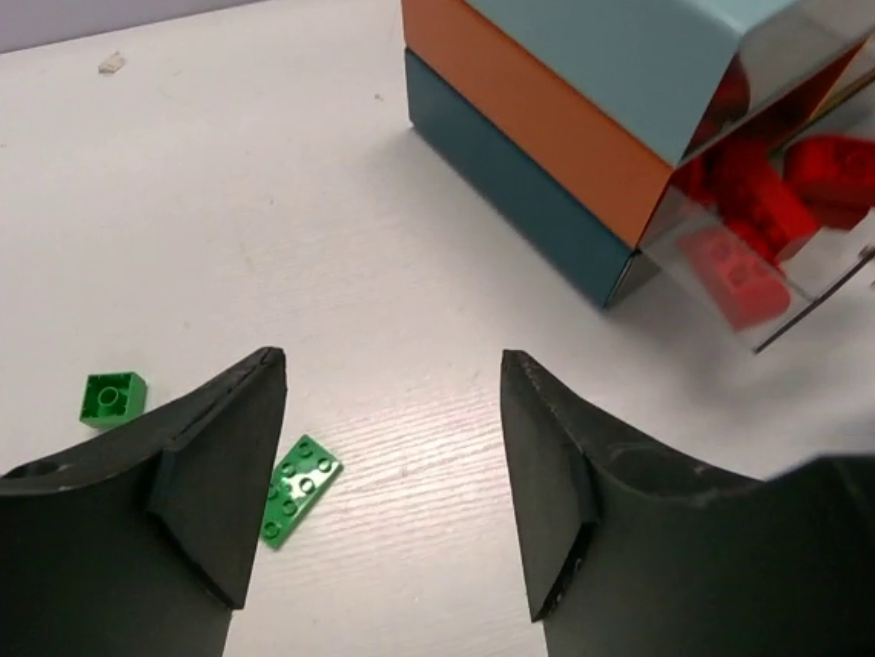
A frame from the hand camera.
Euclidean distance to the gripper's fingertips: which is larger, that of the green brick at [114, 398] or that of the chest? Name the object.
the green brick

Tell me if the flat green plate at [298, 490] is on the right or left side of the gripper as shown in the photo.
left

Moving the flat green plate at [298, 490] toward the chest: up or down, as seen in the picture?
up

